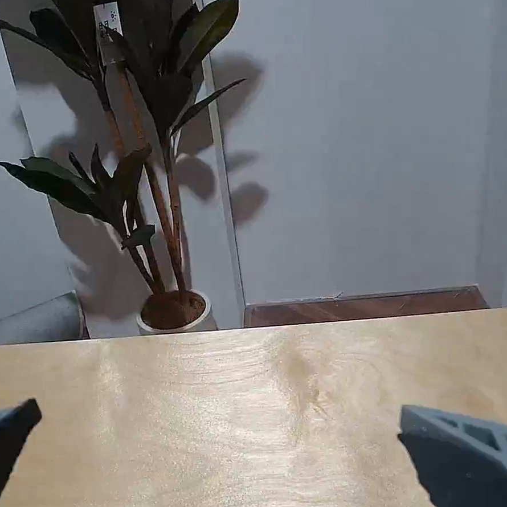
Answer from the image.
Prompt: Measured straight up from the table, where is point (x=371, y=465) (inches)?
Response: About 0.0 inches

